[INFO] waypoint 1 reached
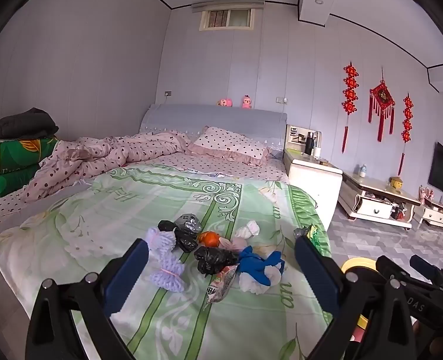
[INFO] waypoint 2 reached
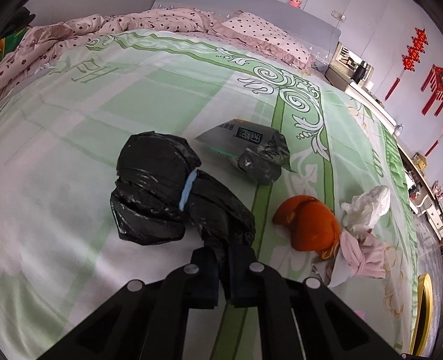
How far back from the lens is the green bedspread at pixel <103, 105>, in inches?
7.3
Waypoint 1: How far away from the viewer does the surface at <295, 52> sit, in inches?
77.1
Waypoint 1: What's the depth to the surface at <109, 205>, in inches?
22.2
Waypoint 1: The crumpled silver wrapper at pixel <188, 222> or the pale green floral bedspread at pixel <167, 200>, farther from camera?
pale green floral bedspread
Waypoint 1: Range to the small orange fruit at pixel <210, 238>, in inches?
17.4
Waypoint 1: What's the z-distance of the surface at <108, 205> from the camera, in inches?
22.2
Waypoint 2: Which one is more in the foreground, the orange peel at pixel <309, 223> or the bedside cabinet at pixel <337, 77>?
orange peel
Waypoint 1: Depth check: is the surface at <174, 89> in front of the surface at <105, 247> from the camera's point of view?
No.
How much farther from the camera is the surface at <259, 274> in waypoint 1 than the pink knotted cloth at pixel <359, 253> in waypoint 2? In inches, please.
7.3
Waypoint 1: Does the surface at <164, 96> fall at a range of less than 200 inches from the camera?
Yes.
